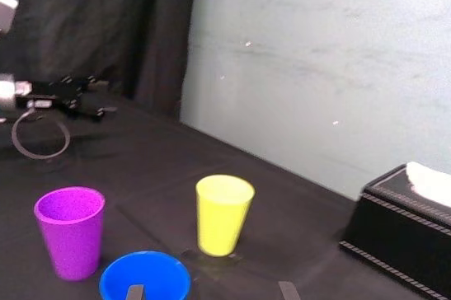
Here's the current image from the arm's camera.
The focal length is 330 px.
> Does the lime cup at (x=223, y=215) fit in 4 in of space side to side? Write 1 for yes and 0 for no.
1
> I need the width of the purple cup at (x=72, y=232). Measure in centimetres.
5.5 cm
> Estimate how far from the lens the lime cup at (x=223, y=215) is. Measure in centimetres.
35.1 cm
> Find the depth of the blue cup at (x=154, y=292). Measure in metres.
0.279 m
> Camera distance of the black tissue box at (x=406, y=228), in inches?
13.9 in
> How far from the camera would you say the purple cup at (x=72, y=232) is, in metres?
0.295 m
